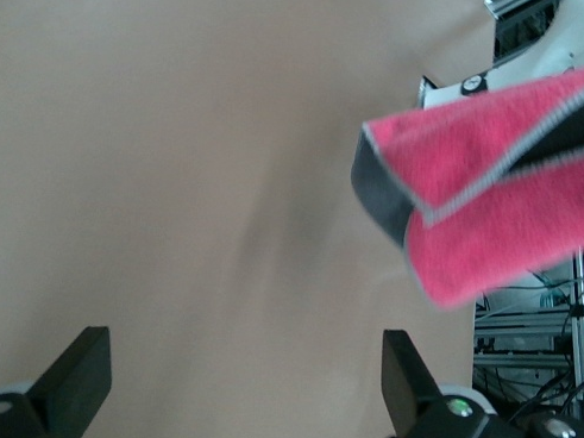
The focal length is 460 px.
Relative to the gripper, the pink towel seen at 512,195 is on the right.
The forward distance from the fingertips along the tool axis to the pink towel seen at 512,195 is 0.14 m.
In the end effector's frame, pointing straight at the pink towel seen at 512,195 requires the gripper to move up.
